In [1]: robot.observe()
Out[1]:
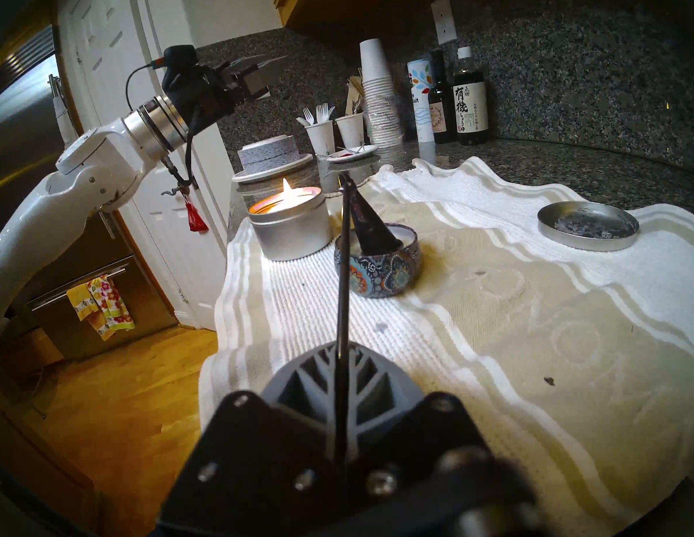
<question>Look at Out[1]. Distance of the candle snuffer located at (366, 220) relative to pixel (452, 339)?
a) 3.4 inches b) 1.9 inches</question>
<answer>a</answer>
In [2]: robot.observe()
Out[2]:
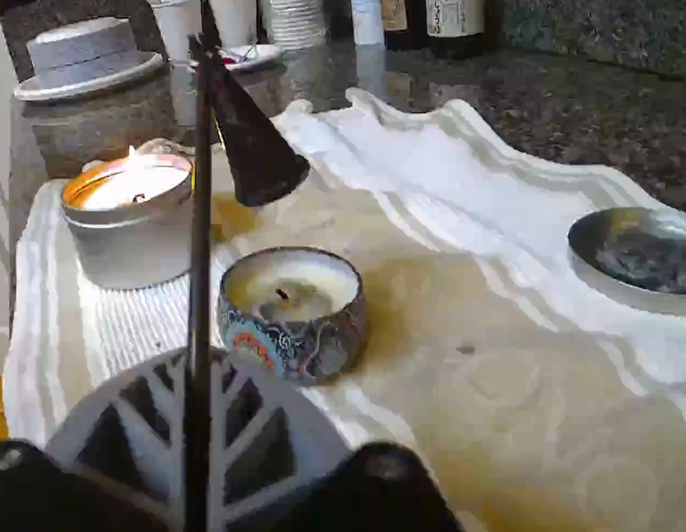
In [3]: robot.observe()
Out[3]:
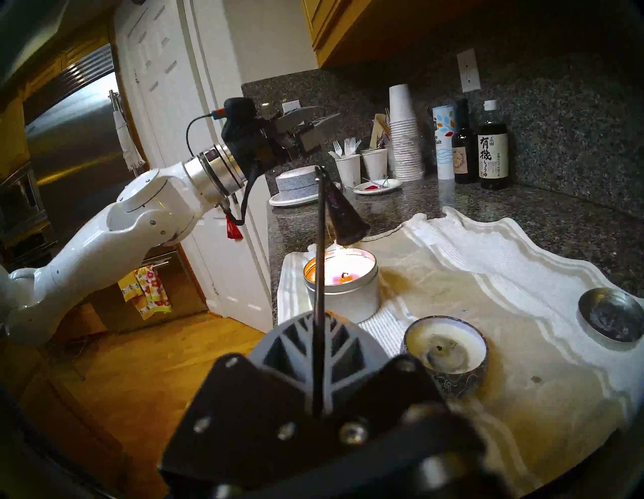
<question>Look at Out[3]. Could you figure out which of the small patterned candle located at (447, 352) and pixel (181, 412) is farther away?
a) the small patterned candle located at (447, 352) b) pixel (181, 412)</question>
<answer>b</answer>
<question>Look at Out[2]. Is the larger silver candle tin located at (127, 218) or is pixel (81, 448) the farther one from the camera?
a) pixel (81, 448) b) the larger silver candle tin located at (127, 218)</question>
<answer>b</answer>
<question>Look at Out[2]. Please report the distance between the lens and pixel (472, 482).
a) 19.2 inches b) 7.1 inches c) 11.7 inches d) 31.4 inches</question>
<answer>b</answer>
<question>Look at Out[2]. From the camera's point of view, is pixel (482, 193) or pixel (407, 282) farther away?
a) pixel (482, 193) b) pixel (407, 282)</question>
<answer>a</answer>
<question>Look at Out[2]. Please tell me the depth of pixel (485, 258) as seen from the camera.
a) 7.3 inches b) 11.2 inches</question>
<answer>b</answer>
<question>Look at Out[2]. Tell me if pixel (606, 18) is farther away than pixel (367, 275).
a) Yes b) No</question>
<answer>a</answer>
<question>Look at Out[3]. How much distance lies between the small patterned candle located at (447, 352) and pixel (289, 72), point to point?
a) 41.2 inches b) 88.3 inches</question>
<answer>a</answer>
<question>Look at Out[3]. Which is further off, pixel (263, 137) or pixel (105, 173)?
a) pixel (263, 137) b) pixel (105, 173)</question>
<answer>b</answer>
